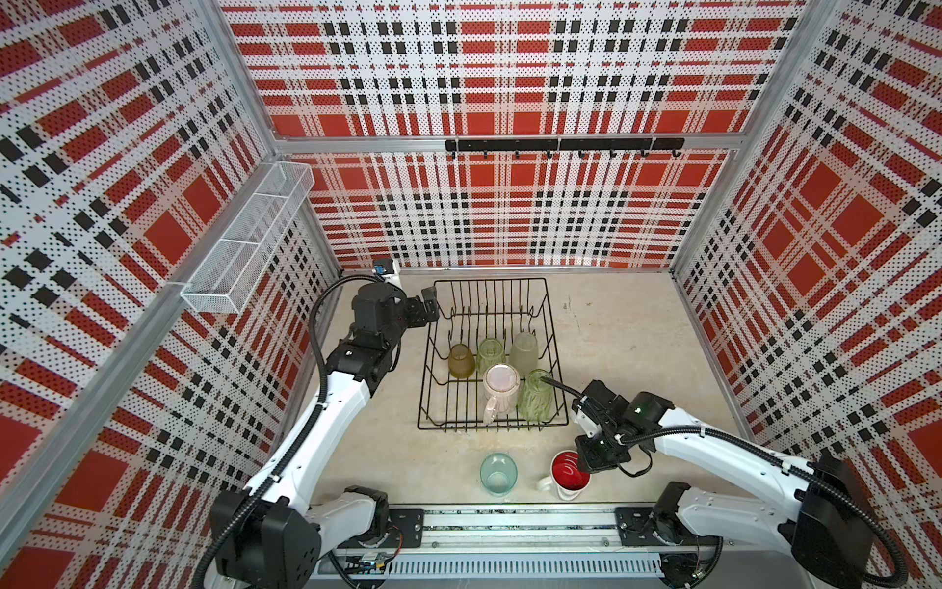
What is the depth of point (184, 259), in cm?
66.2
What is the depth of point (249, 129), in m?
0.849
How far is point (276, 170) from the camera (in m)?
0.891
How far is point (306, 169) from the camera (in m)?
0.893
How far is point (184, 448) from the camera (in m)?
0.660
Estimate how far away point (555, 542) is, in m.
0.740
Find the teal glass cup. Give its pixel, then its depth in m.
(498, 472), 0.816 m
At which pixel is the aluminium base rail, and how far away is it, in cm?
(534, 547), 73.6 cm
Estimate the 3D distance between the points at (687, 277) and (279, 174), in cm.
126.3
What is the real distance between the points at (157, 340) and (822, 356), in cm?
121.2
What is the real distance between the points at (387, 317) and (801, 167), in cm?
91.4
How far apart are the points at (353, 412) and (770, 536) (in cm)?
59.7
